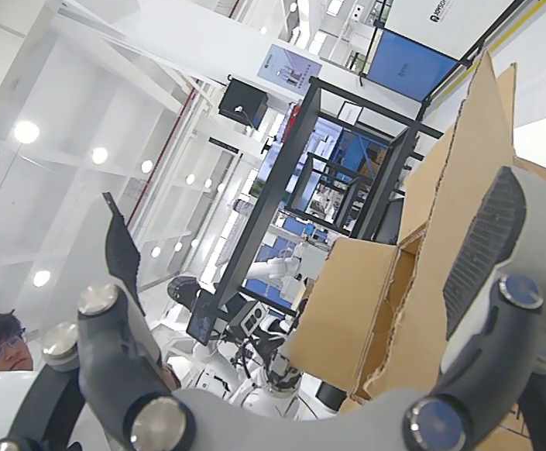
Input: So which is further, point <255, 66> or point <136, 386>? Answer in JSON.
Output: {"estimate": "point <255, 66>"}
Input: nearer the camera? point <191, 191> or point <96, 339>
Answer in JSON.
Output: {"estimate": "point <96, 339>"}
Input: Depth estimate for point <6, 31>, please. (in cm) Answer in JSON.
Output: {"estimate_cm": 367.0}
